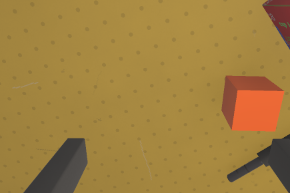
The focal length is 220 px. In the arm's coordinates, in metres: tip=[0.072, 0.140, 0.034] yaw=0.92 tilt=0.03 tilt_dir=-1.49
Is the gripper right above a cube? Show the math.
Cube: at (251, 103)
Spot straight below the gripper: (176, 111)
Error right in the picture ≈ 0.043 m
Error up in the picture ≈ 0.020 m
Picture right, in the arm's axes = (cos(yaw), sin(yaw)) = (cos(0.92), sin(0.92)) = (0.606, 0.796)
Picture up, in the arm's axes = (-sin(yaw), cos(yaw)) = (-0.796, 0.606)
Move = error right × picture right + error up × picture up = 0.043 × (0.606, 0.796) + 0.020 × (-0.796, 0.606) = (0.010, 0.046) m
Target = tip + move = (0.072, 0.140) + (0.010, 0.046) = (0.082, 0.186) m
Distance to move = √(0.010² + 0.046²) = 0.047 m
Lined up (within 0.02 m)? 0.047 ≥ 0.02, so no
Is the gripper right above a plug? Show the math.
Plug: at (263, 154)
Spot straight below the gripper: (176, 111)
Error right in the picture ≈ 0.066 m
Error up in the picture ≈ -0.031 m
Picture right, in the arm's axes = (cos(yaw), sin(yaw)) = (cos(0.92), sin(0.92)) = (0.606, 0.796)
Picture up, in the arm's axes = (-sin(yaw), cos(yaw)) = (-0.796, 0.606)
Move = error right × picture right + error up × picture up = 0.066 × (0.606, 0.796) + (-0.031) × (-0.796, 0.606) = (0.065, 0.034) m
Target = tip + move = (0.072, 0.140) + (0.065, 0.034) = (0.137, 0.174) m
Distance to move = √(0.065² + 0.034²) = 0.073 m
Lined up (within 0.02 m)? 0.073 ≥ 0.02, so no
